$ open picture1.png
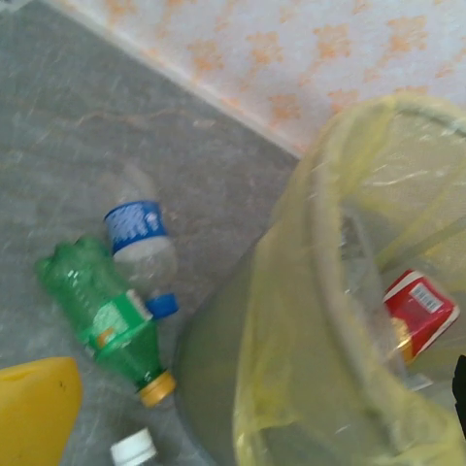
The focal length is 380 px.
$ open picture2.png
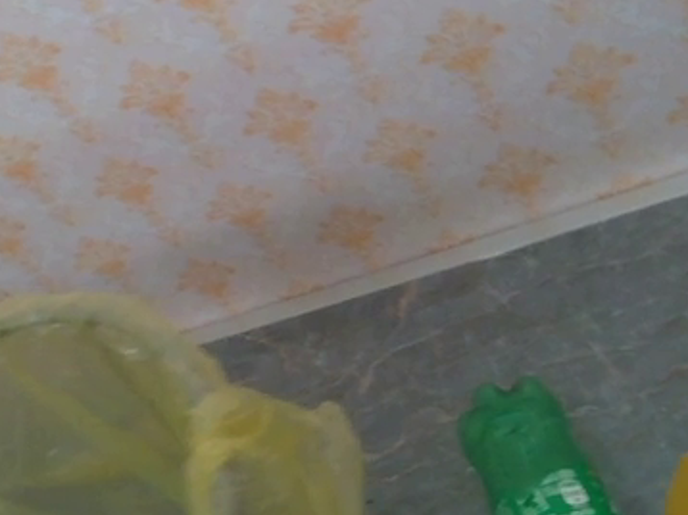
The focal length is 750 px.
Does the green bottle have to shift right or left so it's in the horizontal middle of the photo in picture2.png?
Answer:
left
